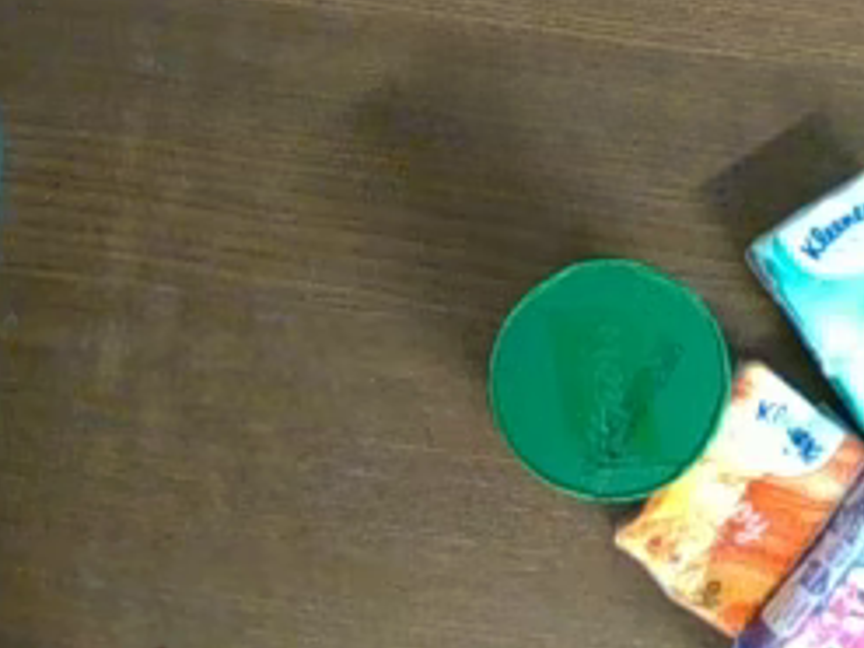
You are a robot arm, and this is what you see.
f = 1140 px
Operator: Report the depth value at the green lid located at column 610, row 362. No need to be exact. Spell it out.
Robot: Thirty-one centimetres
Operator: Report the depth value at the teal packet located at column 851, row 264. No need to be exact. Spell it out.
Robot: Thirty-six centimetres
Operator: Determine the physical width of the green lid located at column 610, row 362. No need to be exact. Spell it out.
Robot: Six centimetres
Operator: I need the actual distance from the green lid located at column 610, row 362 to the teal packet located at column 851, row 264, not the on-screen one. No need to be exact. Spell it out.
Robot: Ten centimetres
